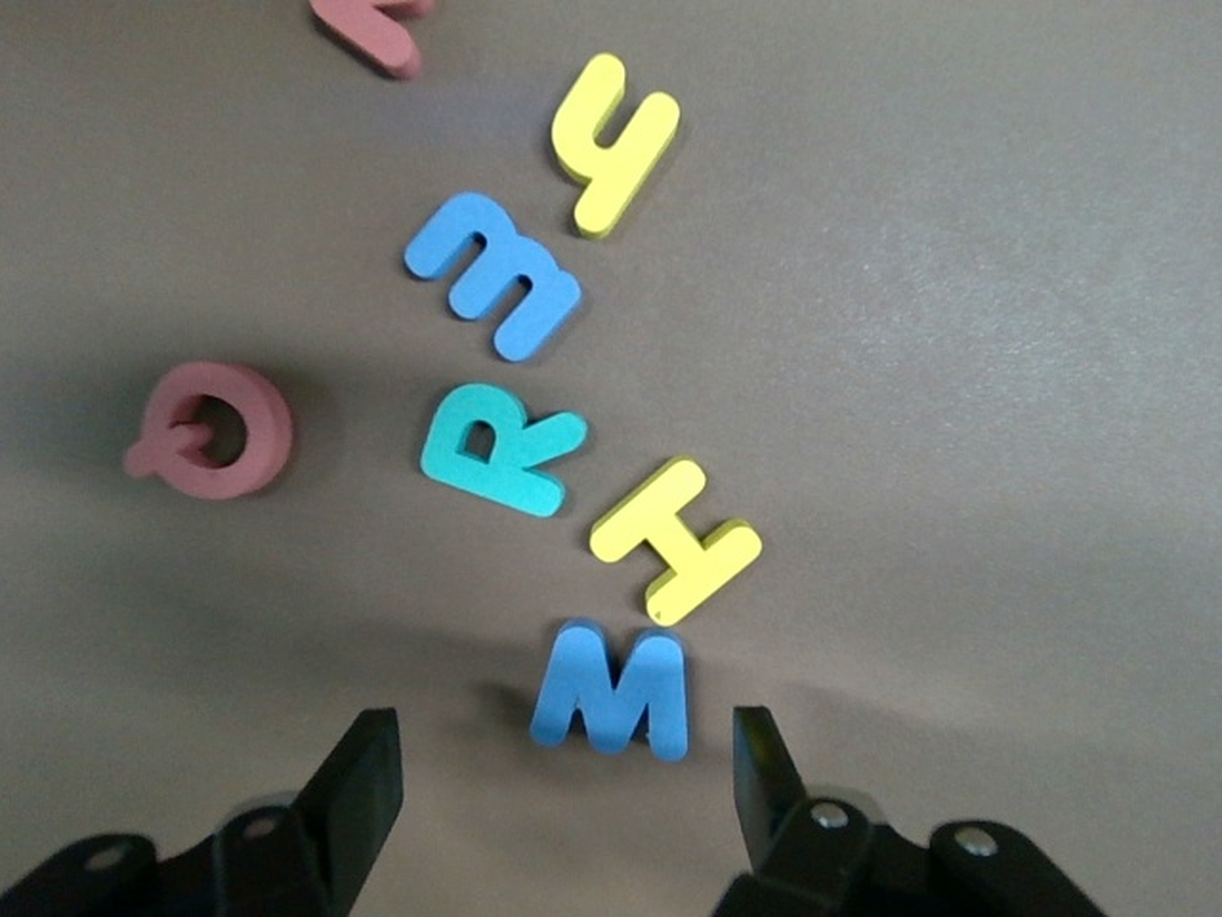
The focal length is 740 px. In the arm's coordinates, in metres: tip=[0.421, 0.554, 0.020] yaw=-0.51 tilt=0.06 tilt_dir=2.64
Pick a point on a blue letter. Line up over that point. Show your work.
Blue letter: at (652, 682)
Spot straight below the gripper: (573, 704)
Offset right in the image ≈ 0.019 m
Offset up in the image ≈ 0.005 m
Image right, in the arm's axes = (cos(yaw), sin(yaw)) = (cos(-0.51), sin(-0.51)) = (0.873, -0.488)
Image up, in the arm's axes = (-sin(yaw), cos(yaw)) = (0.488, 0.873)
Move = offset right × image right + offset up × image up = 0.019 × (0.873, -0.488) + 0.005 × (0.488, 0.873) = (0.019, -0.005) m
New position = tip + move = (0.421, 0.554) + (0.019, -0.005) = (0.440, 0.549) m
Length of the move = √(0.019² + (-0.005)²) = 0.01965 m
Lined up before moving (within 0.02 m)? 0.01965 < 0.02, so yes
